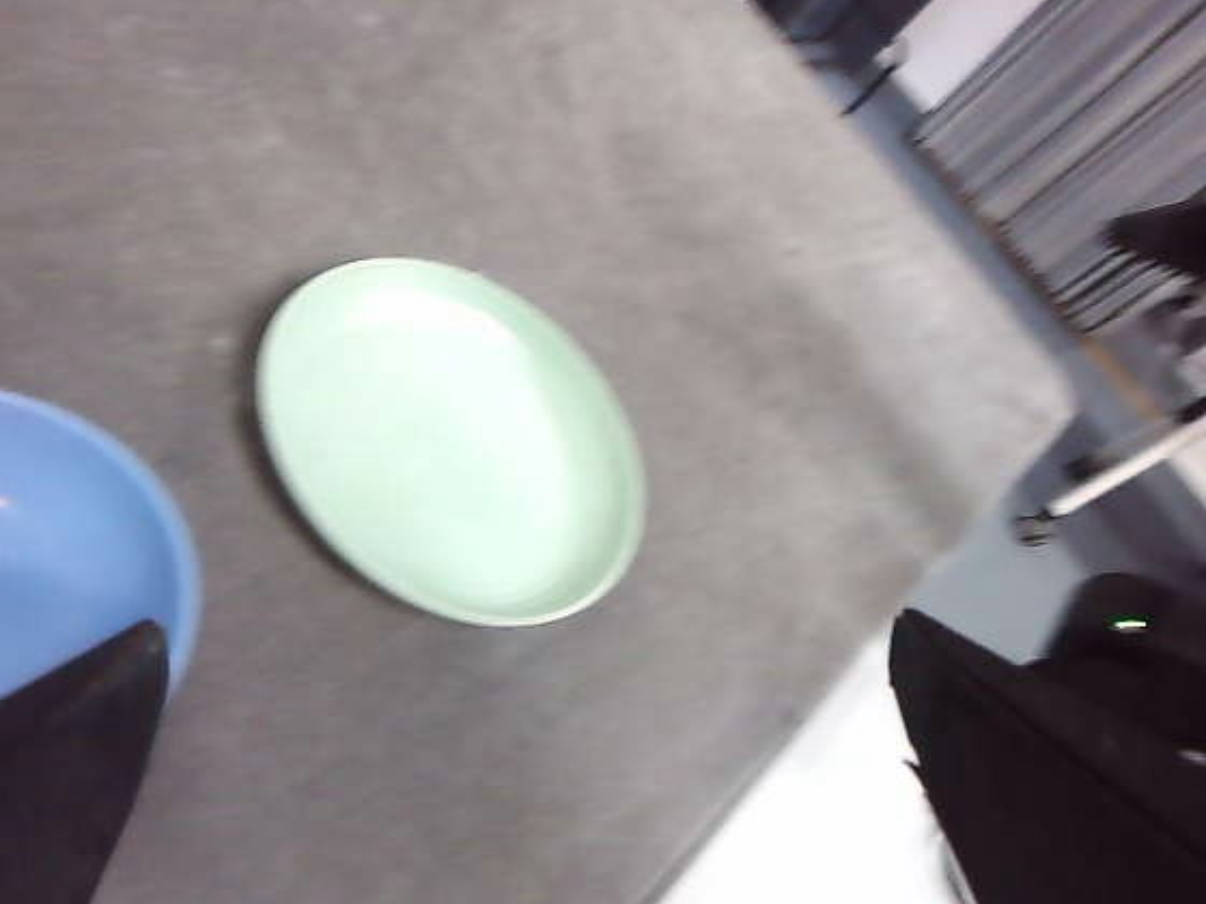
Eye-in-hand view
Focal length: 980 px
1. Gust hitting the blue bowl @ (3,537) on its centre-facing side: would it move left or right in the photo?
Left.
2. With columns numbered from the left edge, is the column shift that would bring the blue bowl @ (3,537) to the centre positive or negative?
Positive.
